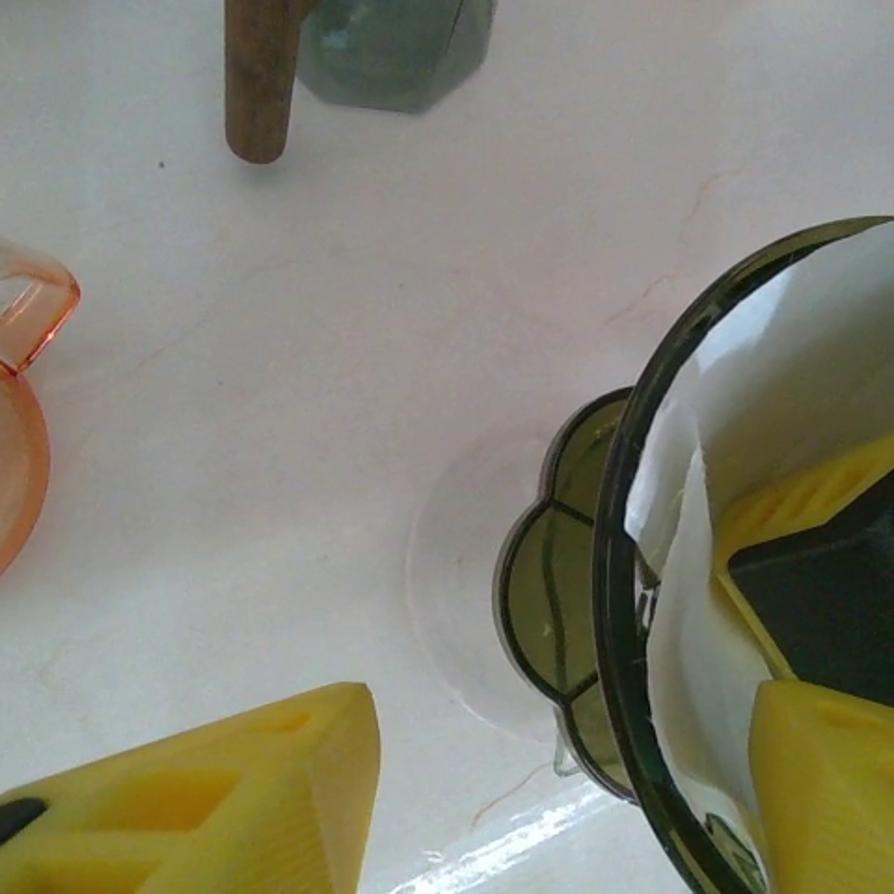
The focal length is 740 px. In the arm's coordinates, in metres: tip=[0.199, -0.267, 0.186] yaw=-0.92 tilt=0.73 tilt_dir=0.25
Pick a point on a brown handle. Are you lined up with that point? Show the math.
Brown handle: at (259, 27)
Spot straight below the gripper: (564, 718)
Error right in the image ≈ -0.052 m
Error up in the image ≈ 0.166 m
Image right, in the arm's axes = (cos(yaw), sin(yaw)) = (cos(-0.92), sin(-0.92)) = (0.606, -0.796)
Image up, in the arm's axes = (-sin(yaw), cos(yaw)) = (0.796, 0.606)
Move = error right × image right + error up × image up = -0.052 × (0.606, -0.796) + 0.166 × (0.796, 0.606) = (0.101, 0.142) m
Target = tip + move = (0.199, -0.267) + (0.101, 0.142) = (0.300, -0.125) m
Distance to move = √(0.101² + 0.142²) = 0.174 m
Lined up (within 0.02 m)? 0.174 ≥ 0.02, so no
